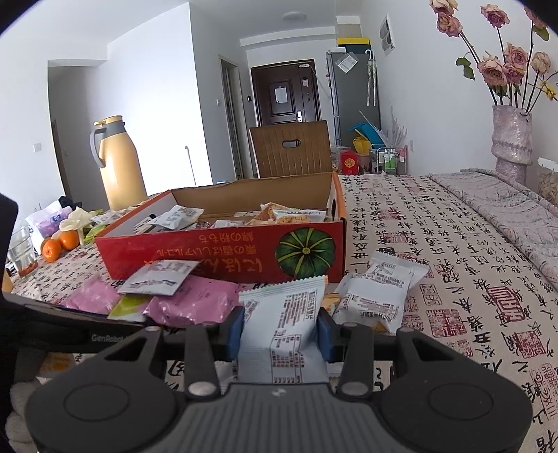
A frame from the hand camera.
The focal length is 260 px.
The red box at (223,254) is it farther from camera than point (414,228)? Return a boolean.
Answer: false
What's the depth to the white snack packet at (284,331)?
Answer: about 12.1 centimetres
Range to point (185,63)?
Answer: about 218.3 centimetres
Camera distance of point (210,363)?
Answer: about 6.7 centimetres
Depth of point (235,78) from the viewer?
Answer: about 345.2 centimetres
